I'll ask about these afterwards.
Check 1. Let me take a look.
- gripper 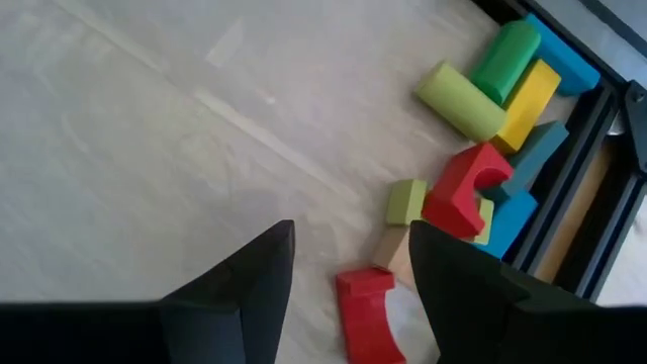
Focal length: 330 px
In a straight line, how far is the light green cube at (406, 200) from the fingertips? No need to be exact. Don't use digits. eleven centimetres
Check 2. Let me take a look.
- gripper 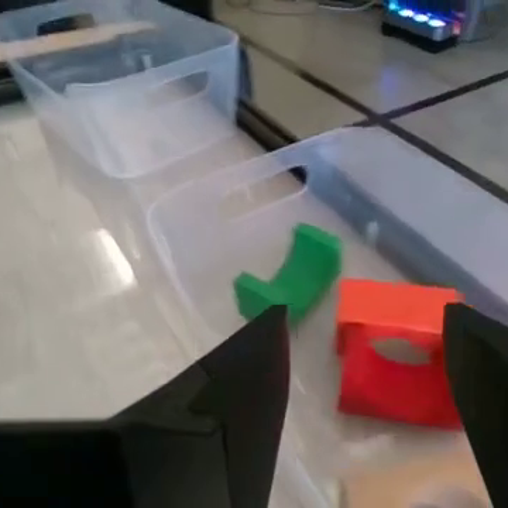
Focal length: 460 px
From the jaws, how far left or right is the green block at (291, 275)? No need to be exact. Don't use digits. left: three centimetres
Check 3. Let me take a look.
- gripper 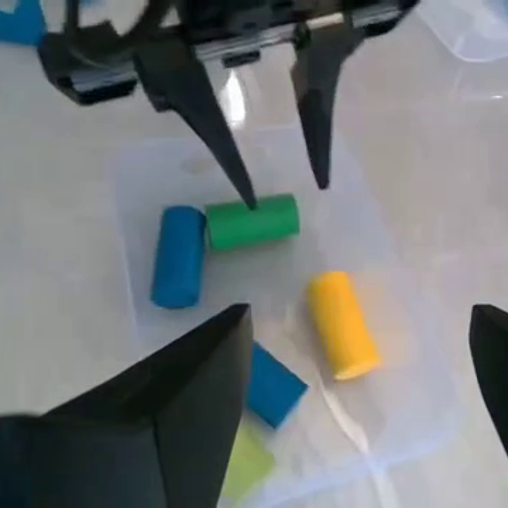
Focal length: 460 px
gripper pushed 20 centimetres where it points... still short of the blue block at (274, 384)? no
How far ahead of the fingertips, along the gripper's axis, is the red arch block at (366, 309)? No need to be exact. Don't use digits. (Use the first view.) eight centimetres
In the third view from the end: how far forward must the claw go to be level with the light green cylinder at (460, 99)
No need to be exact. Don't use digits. thirteen centimetres
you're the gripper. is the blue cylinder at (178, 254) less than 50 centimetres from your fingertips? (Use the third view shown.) yes
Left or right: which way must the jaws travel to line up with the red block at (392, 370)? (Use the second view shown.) right
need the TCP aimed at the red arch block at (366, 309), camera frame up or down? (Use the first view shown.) down
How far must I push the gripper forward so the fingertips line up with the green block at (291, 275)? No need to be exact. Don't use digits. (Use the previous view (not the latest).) fourteen centimetres
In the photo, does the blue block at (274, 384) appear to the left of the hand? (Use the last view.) yes
